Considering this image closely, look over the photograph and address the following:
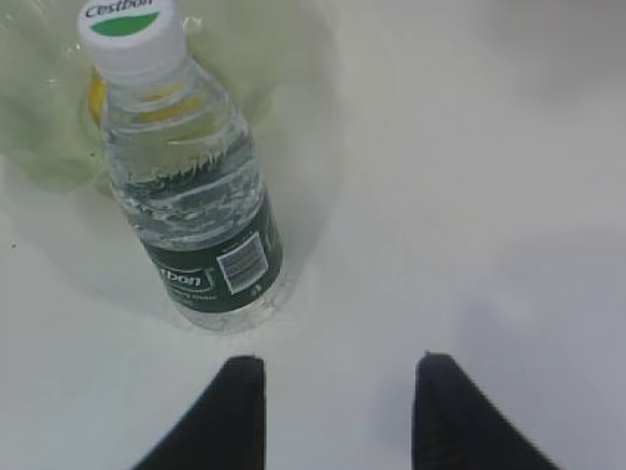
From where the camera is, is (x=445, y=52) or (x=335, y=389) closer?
(x=335, y=389)

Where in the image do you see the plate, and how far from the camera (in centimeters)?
(2, 65), 44.1 centimeters

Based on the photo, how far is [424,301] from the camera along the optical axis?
35.5 cm

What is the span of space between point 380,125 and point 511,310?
138 millimetres

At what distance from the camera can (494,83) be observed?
1.421 ft

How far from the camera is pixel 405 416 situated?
12.75 inches

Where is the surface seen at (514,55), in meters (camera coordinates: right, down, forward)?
(0.125, -0.111, 0.445)

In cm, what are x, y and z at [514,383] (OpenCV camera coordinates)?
(9.1, 6.7, 32.6)

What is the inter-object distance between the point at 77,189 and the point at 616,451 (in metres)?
0.310

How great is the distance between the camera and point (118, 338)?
36.4 centimetres

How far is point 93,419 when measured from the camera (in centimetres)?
34.1

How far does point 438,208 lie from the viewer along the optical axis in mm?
386

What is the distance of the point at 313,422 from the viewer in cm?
32.8

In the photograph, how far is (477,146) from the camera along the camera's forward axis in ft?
1.335

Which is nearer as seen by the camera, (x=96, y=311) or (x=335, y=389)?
(x=335, y=389)

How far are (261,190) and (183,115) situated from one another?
0.192ft

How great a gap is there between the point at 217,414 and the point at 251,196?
0.197 metres

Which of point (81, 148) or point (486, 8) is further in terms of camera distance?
point (486, 8)

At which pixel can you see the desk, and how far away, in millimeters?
(560, 258), 360 millimeters
